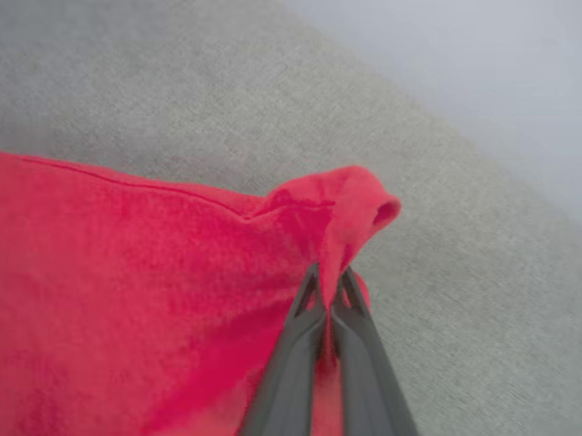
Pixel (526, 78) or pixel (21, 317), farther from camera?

Pixel (526, 78)

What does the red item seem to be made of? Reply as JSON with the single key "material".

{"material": "fabric"}

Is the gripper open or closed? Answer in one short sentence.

The gripper is closed.

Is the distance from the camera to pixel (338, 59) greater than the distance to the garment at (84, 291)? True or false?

True

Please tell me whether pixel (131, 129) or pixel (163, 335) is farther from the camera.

Pixel (131, 129)

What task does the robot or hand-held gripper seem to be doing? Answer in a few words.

Picking up or folding cloth

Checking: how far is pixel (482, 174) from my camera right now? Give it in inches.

8.4 inches

